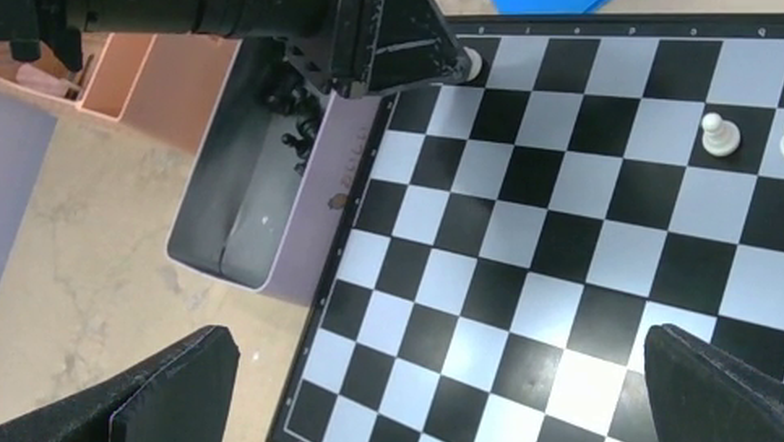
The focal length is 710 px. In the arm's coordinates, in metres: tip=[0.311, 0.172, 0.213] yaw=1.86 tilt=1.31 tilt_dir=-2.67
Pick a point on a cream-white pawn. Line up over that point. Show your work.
Cream-white pawn: at (721, 140)
Spot straight below the gripper: (692, 430)
Error right in the image ≈ 0.031 m
Error up in the image ≈ 0.121 m
Image right, in the arm's axes = (cos(yaw), sin(yaw)) = (cos(1.86), sin(1.86)) = (-0.285, 0.958)
Image up, in the arm's axes = (-sin(yaw), cos(yaw)) = (-0.958, -0.285)
Move = error right · image right + error up · image up = 0.031 · (-0.285, 0.958) + 0.121 · (-0.958, -0.285) = (-0.125, -0.005) m
Goal = tip + move = (0.311, 0.172) + (-0.125, -0.005) = (0.186, 0.167) m
Length of the move = √((-0.125)² + (-0.005)²) = 0.125 m
Already lined up (within 0.02 m)? 0.125 ≥ 0.02, so no
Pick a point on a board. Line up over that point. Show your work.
Board: at (554, 229)
Spot straight below the gripper: (692, 430)
Error right in the image ≈ -0.054 m
Error up in the image ≈ 0.102 m
Image right, in the arm's axes = (cos(yaw), sin(yaw)) = (cos(1.86), sin(1.86)) = (-0.285, 0.958)
Image up, in the arm's axes = (-sin(yaw), cos(yaw)) = (-0.958, -0.285)
Move = error right · image right + error up · image up = -0.054 · (-0.285, 0.958) + 0.102 · (-0.958, -0.285) = (-0.082, -0.081) m
Goal = tip + move = (0.311, 0.172) + (-0.082, -0.081) = (0.229, 0.091) m
Length of the move = √((-0.082)² + (-0.081)²) = 0.115 m
Already lined up (within 0.02 m)? 0.115 ≥ 0.02, so no
